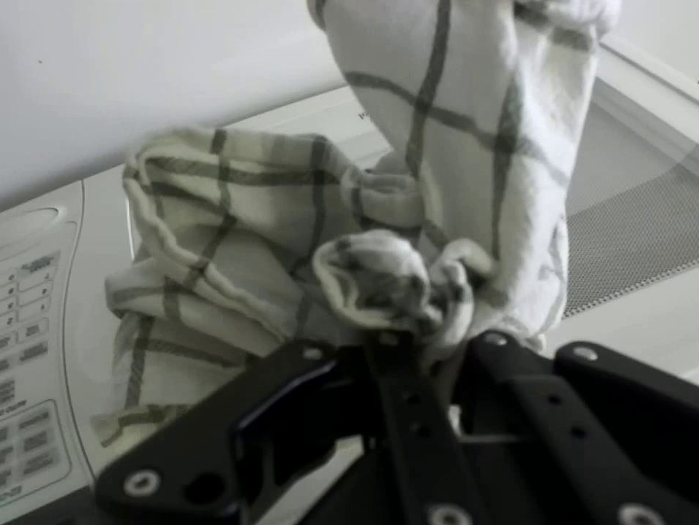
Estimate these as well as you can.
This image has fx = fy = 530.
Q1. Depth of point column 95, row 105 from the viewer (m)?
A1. 0.350 meters

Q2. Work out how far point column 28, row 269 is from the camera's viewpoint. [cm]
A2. 33.3 centimeters

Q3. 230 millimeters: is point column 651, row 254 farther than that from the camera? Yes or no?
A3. yes

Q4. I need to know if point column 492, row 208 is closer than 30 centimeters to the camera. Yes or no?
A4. yes

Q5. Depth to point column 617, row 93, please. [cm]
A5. 39.5 centimeters

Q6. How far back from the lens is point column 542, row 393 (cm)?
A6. 10.3 centimeters

